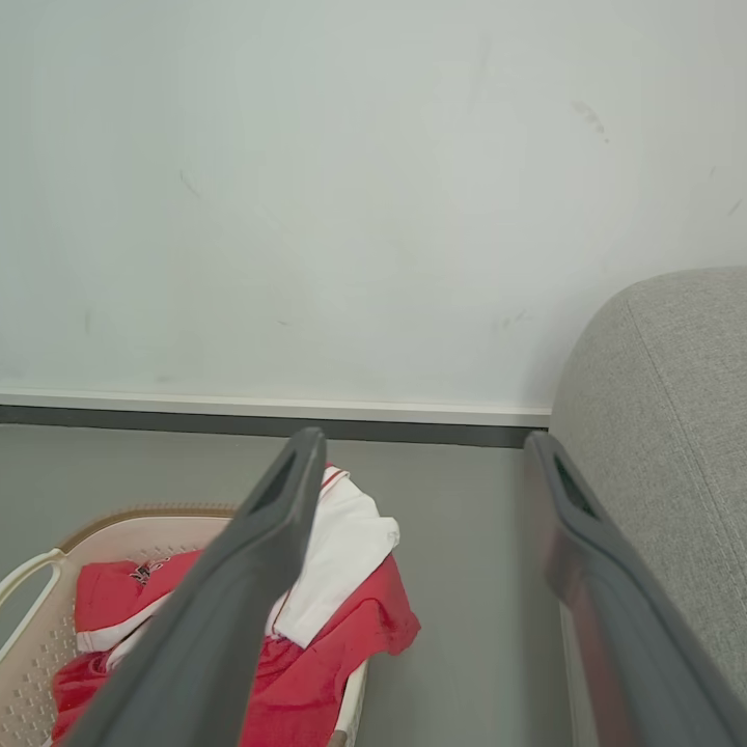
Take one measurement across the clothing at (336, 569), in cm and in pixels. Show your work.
Real size ~ 13.0 cm
Endpoints: (307, 646), (366, 494)
Size in pixels = sqrt((366 - 307)**2 + (646 - 494)**2) = 163 px
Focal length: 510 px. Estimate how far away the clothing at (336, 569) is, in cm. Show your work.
Distance from the camera = focal length * real size / size in pixels = 510 * 13.0 / 163 = 40.7 cm
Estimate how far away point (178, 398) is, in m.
0.760
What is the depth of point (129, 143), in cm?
53.8
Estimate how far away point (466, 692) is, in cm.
49.8
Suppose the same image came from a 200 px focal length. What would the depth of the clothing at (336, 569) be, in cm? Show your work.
Distance from the camera = focal length * real size / size in pixels = 200 * 13.0 / 163 = 16.0 cm
